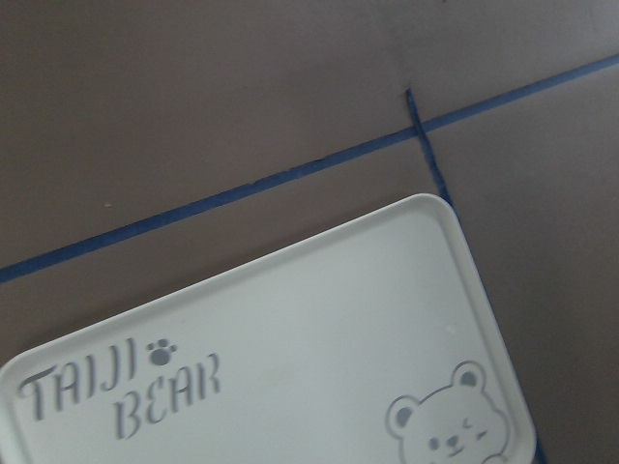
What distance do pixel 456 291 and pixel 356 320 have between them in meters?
0.099

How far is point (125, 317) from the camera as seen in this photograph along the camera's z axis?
1.070 ft

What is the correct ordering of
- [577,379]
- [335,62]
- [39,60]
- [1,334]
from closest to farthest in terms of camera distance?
[1,334], [39,60], [335,62], [577,379]

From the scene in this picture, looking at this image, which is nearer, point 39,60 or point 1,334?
point 1,334

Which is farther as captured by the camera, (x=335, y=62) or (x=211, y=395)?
(x=335, y=62)

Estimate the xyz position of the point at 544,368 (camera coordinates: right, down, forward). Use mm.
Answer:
(222, 128, 427)

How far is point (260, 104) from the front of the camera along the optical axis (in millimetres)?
379

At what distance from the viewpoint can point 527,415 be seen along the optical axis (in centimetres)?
41.3

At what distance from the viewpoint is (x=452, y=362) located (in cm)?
39.9

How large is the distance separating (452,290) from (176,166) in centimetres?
26.1

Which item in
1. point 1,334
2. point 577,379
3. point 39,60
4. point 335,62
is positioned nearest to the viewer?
point 1,334

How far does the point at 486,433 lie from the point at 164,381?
28.2 cm

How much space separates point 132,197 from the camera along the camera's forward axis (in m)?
0.342

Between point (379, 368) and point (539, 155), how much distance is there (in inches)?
10.61

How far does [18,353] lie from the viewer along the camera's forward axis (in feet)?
1.012

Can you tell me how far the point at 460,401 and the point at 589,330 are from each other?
0.162 meters

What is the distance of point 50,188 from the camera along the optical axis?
0.328 metres

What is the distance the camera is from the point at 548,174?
17.88 inches

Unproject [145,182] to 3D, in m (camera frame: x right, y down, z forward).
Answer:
(-0.126, -0.040, 0.346)

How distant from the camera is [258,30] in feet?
1.265

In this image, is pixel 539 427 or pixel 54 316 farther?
pixel 539 427

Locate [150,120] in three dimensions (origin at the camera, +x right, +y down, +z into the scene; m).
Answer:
(-0.125, -0.090, 0.352)

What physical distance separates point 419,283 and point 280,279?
12.6 centimetres
